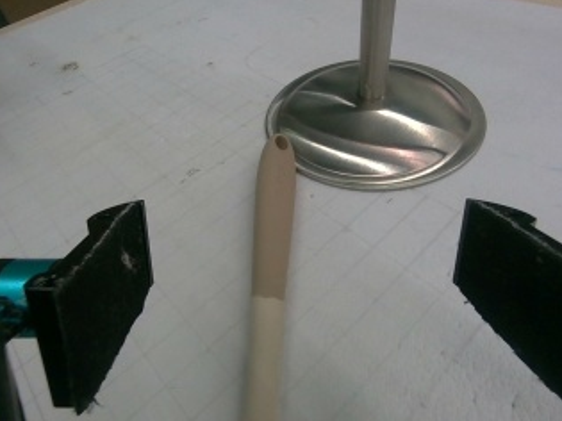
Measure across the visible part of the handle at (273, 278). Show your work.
True span ≈ 1.6 cm
Edges: (253, 277), (286, 279)
Apparent span = √((286 − 253)² + (279 − 277)²) = 33 px
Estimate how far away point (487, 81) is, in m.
0.283
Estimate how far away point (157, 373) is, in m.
0.175
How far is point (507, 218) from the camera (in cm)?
8.0
